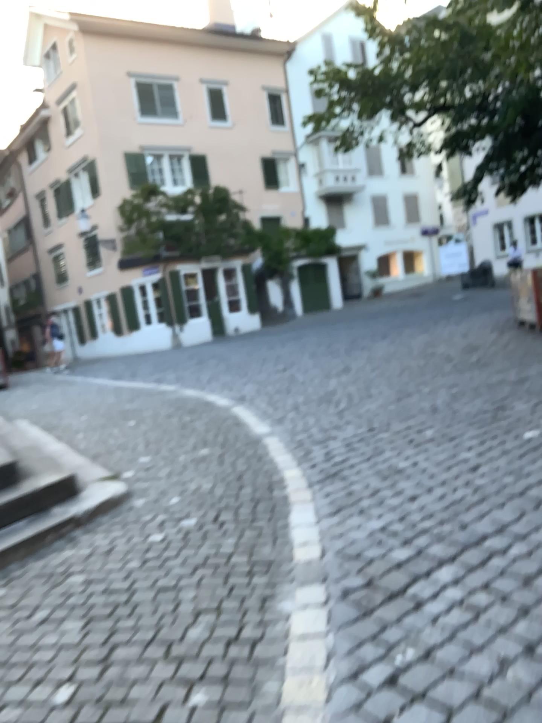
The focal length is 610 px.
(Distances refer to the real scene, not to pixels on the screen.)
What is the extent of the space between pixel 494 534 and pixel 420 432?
79.0 inches

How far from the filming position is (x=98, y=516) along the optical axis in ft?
12.4

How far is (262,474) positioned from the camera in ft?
14.3

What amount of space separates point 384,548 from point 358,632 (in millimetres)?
714

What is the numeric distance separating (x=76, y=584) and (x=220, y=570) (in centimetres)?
69

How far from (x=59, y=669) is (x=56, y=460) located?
2405 mm

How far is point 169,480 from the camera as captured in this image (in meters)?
4.40

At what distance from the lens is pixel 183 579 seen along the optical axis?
9.34ft

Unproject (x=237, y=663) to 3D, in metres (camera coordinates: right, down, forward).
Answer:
(-0.12, 1.10, 2.15)

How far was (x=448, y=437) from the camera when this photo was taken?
459 cm

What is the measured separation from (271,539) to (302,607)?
75cm

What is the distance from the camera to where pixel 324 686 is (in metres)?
1.97

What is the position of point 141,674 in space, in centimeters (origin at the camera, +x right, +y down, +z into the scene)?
(-45, 113, 215)

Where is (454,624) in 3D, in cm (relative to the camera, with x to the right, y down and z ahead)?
(67, 98, 221)

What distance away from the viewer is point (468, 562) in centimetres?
264

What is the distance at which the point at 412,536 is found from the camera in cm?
299

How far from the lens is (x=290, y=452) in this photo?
4887mm
